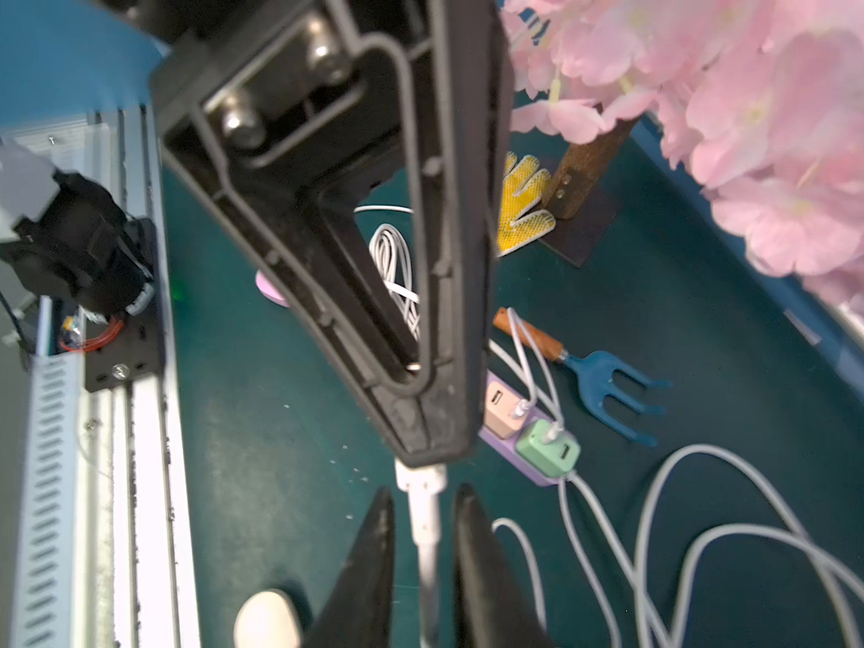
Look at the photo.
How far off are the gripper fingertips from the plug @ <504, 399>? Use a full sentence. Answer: Measured from the fingertips, the plug @ <504, 399> is 250 millimeters away.
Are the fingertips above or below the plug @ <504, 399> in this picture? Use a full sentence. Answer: In the picture, the fingertips are below the plug @ <504, 399>.
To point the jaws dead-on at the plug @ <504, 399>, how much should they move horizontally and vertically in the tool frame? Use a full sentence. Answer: To line the gripper up with the plug @ <504, 399> in its own frame, it should move 78 millimeters to the right and 132 millimeters down.
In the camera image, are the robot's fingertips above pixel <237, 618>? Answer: Yes.
